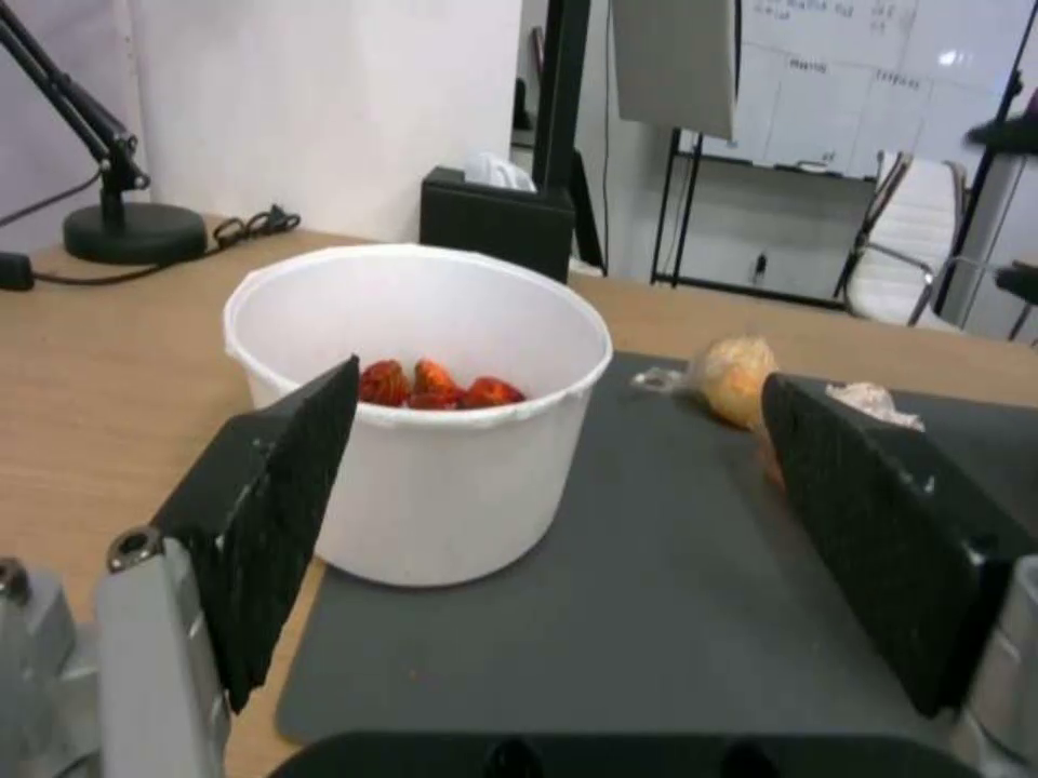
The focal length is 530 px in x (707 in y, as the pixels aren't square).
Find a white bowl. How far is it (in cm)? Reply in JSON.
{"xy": [444, 495], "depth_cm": 25.3}
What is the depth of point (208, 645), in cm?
7.4
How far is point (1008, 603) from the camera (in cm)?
6.8
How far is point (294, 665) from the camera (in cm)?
24.2
